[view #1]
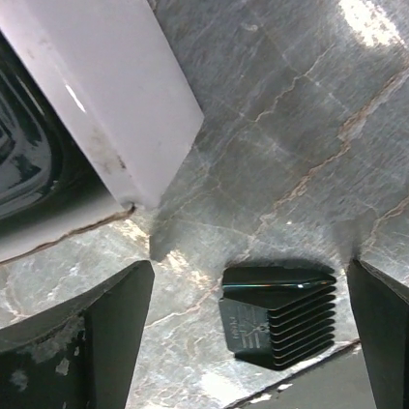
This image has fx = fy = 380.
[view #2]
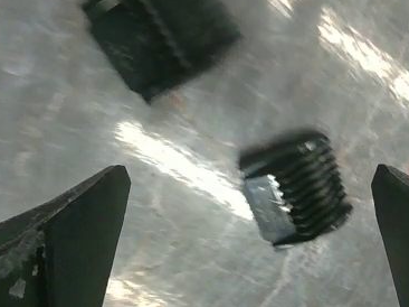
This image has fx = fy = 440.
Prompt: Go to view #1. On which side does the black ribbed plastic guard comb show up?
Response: right

